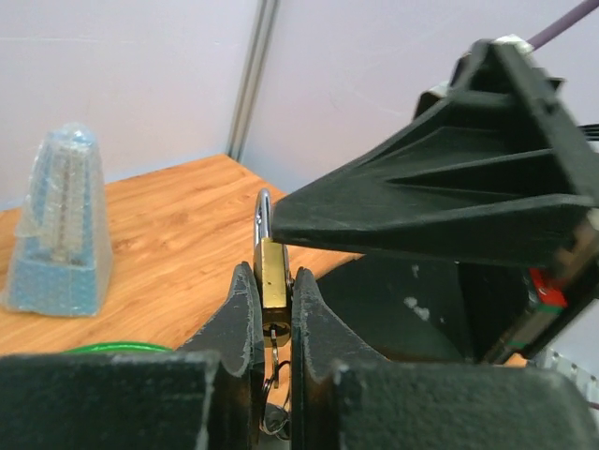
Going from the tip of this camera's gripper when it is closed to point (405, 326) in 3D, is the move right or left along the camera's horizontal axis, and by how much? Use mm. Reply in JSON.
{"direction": "right", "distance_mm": 47}

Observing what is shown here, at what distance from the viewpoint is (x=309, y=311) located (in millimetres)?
101

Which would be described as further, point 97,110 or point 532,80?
point 97,110

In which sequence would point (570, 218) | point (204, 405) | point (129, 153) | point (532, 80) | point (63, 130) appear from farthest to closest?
1. point (129, 153)
2. point (63, 130)
3. point (532, 80)
4. point (570, 218)
5. point (204, 405)

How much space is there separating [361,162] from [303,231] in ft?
0.112

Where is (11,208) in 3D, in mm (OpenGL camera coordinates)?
(-422, 24, -572)

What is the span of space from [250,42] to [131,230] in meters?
0.446

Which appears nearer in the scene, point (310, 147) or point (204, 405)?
point (204, 405)

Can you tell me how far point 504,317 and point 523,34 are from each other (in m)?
0.579

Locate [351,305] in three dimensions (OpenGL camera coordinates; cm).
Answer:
(2.0, -3.1, -15.9)

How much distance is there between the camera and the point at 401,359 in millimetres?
148

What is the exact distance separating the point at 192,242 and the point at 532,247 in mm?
575

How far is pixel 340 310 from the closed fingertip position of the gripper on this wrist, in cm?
2.8

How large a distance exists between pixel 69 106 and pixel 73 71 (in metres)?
0.050

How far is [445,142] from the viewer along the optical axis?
13.8 centimetres

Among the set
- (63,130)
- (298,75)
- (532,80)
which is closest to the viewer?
(532,80)

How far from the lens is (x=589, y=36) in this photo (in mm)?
533

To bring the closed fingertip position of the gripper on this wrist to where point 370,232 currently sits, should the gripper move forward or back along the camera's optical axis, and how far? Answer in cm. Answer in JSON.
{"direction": "back", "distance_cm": 4.2}

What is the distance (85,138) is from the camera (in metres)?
0.396

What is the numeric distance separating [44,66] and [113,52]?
10.3cm

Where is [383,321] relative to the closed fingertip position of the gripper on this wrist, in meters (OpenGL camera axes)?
(0.039, -0.018, -0.007)

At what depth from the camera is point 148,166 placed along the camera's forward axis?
2.487 feet

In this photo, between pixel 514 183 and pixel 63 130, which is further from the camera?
pixel 63 130

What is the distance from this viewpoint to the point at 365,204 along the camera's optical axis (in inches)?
4.51

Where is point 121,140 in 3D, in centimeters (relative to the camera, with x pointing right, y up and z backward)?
(-30.4, 14.4, -67.8)

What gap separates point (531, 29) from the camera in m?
0.565

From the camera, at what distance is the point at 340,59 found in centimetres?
73.5
